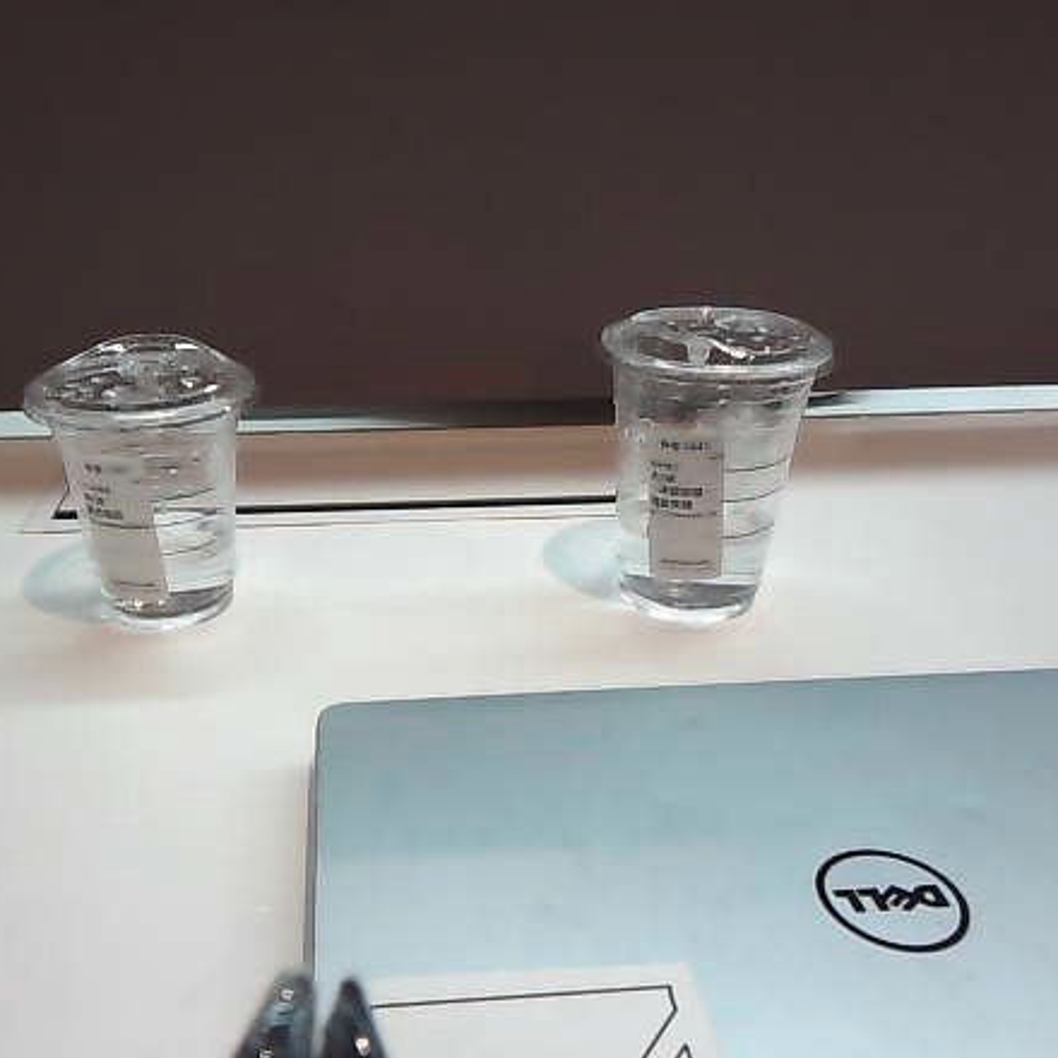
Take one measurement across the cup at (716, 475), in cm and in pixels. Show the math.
Actual span ≈ 14.1 cm
Endpoints: (716, 306), (716, 619)
Apparent span = 619 − 306 = 313 px
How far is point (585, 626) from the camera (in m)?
0.498
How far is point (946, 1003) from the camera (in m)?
0.279
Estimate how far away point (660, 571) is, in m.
0.492
